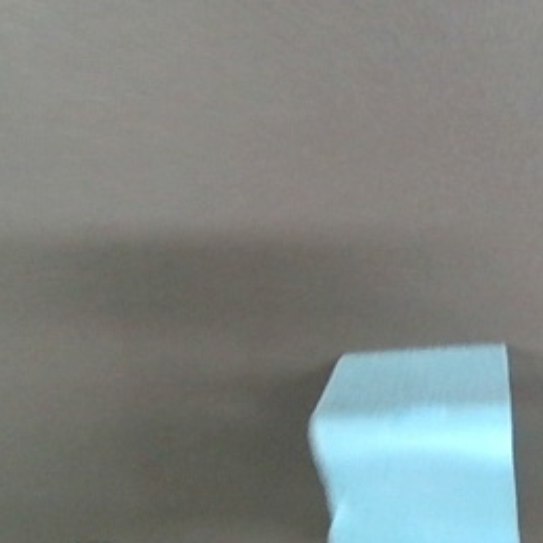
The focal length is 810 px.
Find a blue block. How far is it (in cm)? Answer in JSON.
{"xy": [409, 426], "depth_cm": 23.4}
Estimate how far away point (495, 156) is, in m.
0.273
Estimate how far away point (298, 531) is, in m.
0.313
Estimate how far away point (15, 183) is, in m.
0.288
